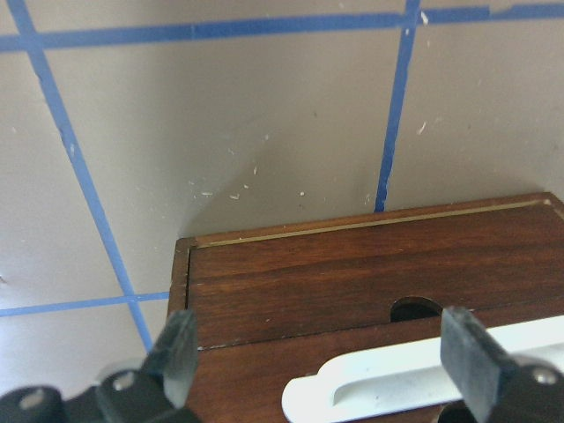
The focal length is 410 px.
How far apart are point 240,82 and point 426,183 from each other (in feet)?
0.610

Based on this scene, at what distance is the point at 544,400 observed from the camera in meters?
0.087

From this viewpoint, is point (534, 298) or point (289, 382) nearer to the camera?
point (289, 382)

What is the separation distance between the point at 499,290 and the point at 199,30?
0.916ft

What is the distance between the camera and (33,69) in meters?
0.261

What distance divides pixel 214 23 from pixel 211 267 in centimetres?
18.0

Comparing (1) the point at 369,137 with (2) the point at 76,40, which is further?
(1) the point at 369,137

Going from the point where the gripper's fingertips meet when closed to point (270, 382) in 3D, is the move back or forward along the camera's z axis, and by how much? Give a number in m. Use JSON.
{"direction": "forward", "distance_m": 0.097}

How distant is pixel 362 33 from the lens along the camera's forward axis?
27.6cm

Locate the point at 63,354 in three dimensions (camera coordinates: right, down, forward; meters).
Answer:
(-0.241, 0.154, 0.440)

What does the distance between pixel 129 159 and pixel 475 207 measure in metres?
0.300

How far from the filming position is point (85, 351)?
44.1 cm

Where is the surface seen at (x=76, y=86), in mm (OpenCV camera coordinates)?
(-141, -82, 272)

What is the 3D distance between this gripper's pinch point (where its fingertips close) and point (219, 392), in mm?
129

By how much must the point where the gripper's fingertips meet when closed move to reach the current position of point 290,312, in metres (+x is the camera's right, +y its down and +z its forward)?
(-0.010, 0.034, 0.136)

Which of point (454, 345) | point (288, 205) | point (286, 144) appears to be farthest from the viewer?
point (288, 205)

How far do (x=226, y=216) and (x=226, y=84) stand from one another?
117 mm

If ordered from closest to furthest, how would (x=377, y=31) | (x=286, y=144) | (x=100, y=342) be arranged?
(x=377, y=31) < (x=286, y=144) < (x=100, y=342)

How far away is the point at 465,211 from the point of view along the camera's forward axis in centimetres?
37.4

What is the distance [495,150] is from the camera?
1.151ft

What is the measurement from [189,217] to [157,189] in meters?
0.037

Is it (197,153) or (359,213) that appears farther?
(359,213)

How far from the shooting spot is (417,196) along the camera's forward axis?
371mm

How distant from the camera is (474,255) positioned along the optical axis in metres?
0.335

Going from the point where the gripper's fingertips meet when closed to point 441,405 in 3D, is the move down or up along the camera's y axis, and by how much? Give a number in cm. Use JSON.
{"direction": "down", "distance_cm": 7.6}

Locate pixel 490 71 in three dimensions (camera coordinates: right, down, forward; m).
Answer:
(0.150, -0.103, 0.305)

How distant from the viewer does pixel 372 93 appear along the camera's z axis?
0.996 feet
